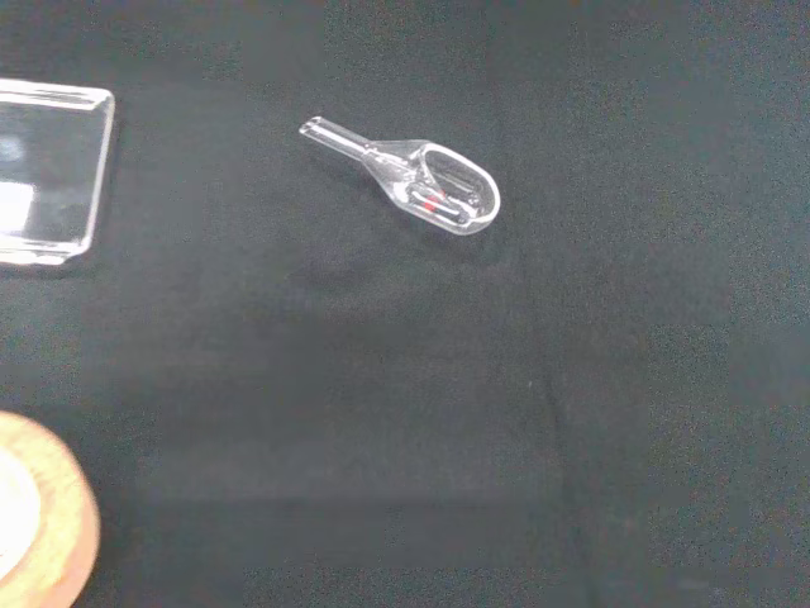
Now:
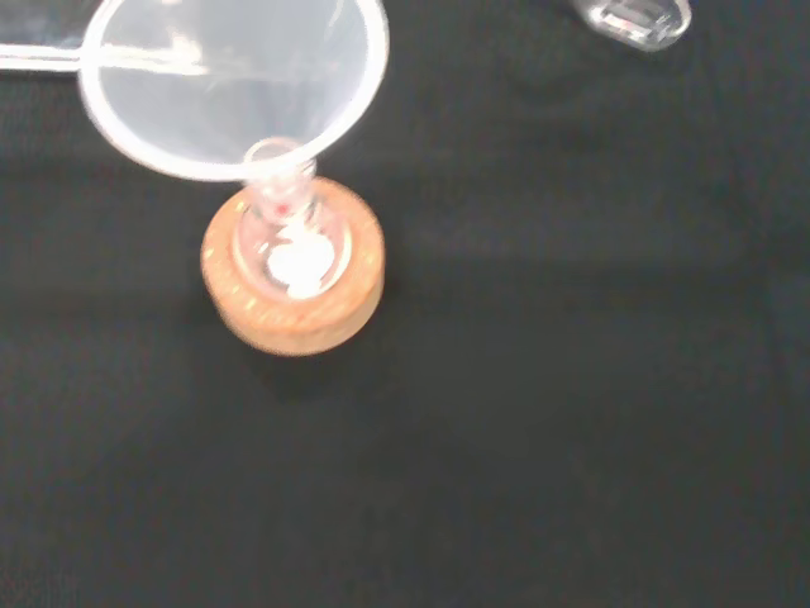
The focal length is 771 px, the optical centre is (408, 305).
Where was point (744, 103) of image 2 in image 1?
[559, 298]
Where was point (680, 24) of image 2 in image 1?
[489, 210]
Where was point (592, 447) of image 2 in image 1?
out of view
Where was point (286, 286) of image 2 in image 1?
out of view
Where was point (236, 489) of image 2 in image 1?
out of view
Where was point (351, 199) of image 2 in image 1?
[48, 443]
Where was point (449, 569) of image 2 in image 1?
out of view
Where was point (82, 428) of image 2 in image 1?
out of view
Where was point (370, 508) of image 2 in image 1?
out of view
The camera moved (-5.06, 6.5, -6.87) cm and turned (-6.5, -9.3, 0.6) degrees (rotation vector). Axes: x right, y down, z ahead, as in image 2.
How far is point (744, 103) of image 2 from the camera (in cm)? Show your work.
Same point in image 1: (559, 298)
Lens distortion: small
Corrected for the turn = (559, 298) rotated by (6.5, 9.3, -0.6) degrees = (696, 205)
Shift in y = 205 - 103 = 102 px
Pixels from centre = 205 - 305 = -100 px
Depth = (focal length * move down - pixels from centre * move ahead) / shift = (771 * 6.5 - (-100) * (-6.87)) / 102 = (5011.5 - 687) / 102 = 4324.5 / 102 = 42.4 cm
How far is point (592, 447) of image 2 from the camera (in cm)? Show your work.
Same point in image 1: out of view, so can't triangulate
Estimated depth ~ 34.3 cm
